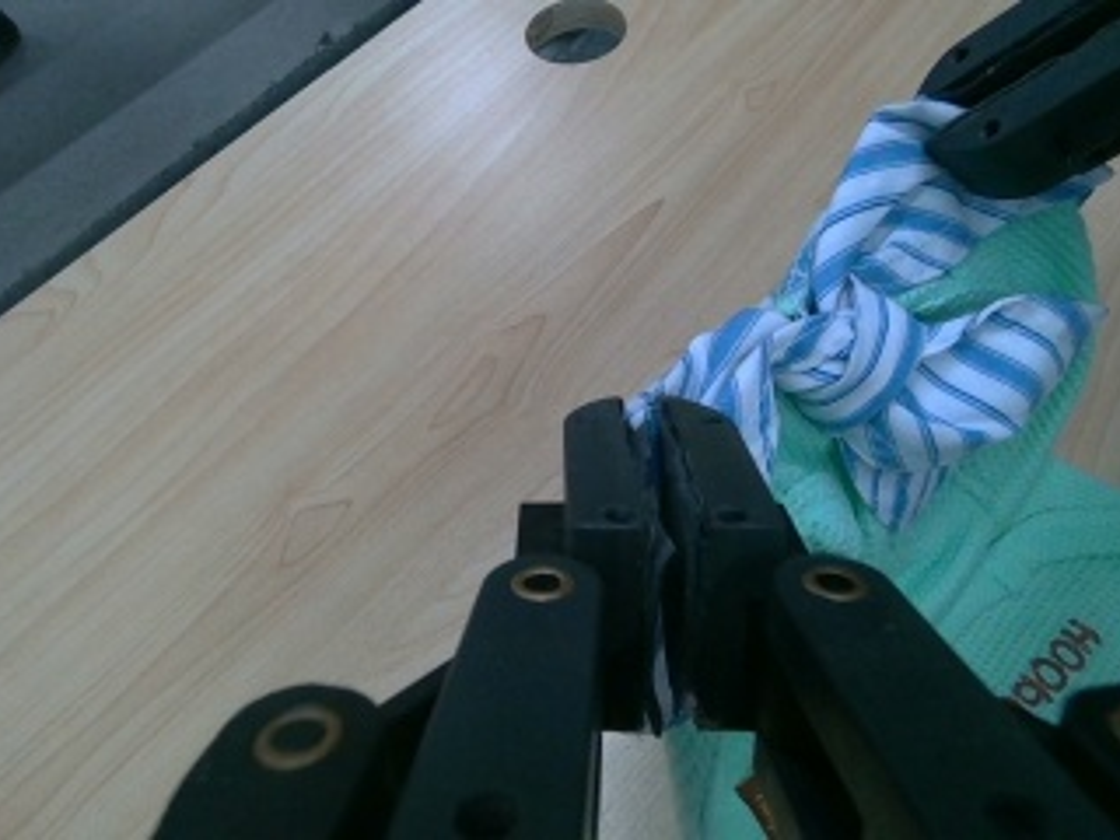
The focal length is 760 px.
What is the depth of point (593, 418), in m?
0.099
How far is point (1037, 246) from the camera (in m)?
0.134
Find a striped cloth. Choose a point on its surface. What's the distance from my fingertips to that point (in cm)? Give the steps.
Where the fingertips would meet: at (628, 470), depth ≈ 11.4 cm
Striped cloth: at (922, 393), depth ≈ 12.6 cm
Forward = object depth - fingertip depth = 12.6 - 11.4 = 1.2 cm
Right of the fingertips ≈ 5.0 cm
Down from the fingertips ≈ -1.2 cm
Total distance = √(forward² + right² + down²) = √(1.2² + 5.0² + (-1.2)²) = 5.3 cm
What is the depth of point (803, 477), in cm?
13.0
